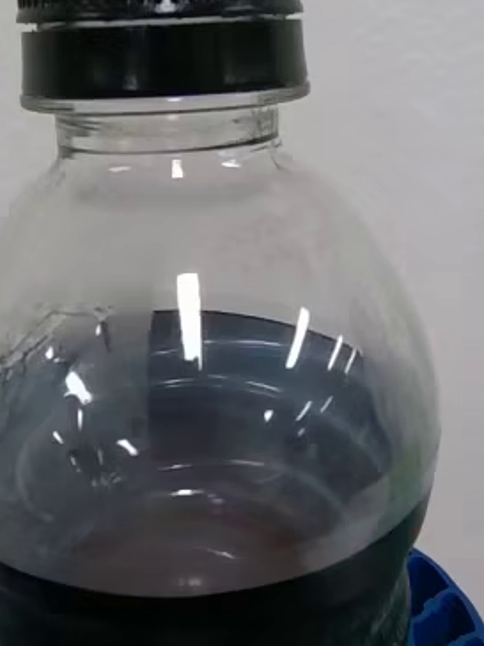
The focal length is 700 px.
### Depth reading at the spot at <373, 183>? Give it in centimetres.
19.5cm

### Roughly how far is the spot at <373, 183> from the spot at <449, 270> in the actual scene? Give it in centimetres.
3.5cm

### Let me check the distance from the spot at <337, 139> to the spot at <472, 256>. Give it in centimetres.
5.3cm

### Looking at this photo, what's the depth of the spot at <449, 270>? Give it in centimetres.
20.7cm

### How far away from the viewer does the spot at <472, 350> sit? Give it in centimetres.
21.7cm

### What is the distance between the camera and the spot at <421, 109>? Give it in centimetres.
18.9cm

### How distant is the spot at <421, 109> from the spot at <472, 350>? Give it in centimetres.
7.5cm

